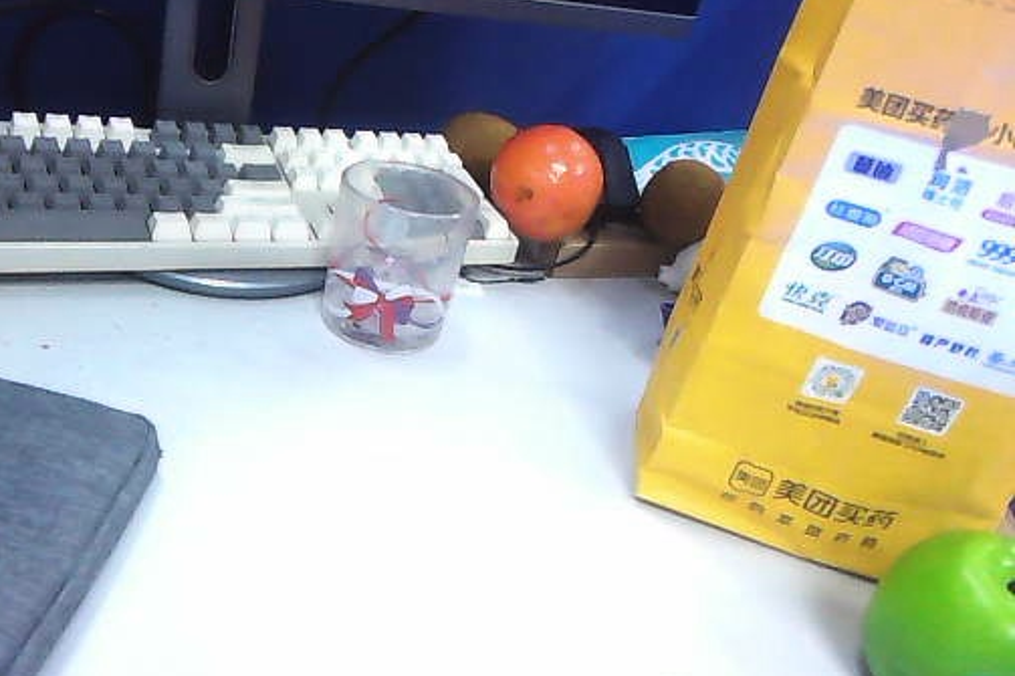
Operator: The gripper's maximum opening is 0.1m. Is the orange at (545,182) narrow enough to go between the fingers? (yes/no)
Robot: Yes.
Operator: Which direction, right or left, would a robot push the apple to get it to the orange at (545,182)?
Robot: Left.
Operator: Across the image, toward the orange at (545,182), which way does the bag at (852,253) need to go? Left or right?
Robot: Left.
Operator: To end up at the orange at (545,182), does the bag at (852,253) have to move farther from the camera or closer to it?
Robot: Farther.
